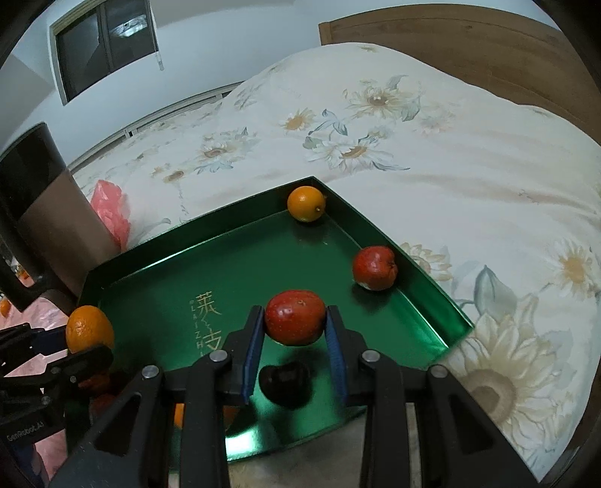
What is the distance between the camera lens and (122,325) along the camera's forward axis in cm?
17.2

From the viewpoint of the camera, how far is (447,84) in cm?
34.7

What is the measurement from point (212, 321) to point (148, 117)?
1.982 meters

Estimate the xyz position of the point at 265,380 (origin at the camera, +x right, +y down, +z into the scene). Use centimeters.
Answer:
(-1.6, 7.0, 11.2)

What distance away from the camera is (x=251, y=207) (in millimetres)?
243

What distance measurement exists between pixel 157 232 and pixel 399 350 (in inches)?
11.48

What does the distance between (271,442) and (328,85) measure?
654 mm

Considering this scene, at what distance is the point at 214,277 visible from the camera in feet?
0.663

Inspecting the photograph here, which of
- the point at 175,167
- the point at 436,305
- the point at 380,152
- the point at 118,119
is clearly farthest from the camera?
the point at 118,119

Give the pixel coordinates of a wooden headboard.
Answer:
[470, 41]

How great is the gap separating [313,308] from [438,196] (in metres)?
0.215

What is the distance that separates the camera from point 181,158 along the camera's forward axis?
454 millimetres

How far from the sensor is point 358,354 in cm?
8.0

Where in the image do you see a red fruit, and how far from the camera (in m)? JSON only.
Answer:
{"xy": [295, 317], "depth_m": 0.105}

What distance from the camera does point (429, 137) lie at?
0.310 meters

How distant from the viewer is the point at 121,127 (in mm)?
1274

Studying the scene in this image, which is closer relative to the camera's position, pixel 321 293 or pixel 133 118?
pixel 321 293

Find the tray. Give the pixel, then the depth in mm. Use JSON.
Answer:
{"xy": [158, 285], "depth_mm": 204}

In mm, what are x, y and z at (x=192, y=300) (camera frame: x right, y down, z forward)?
(-89, 42, 186)

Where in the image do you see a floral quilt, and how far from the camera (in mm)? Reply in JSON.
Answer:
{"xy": [413, 150], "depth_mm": 301}

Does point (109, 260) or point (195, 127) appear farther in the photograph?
point (195, 127)
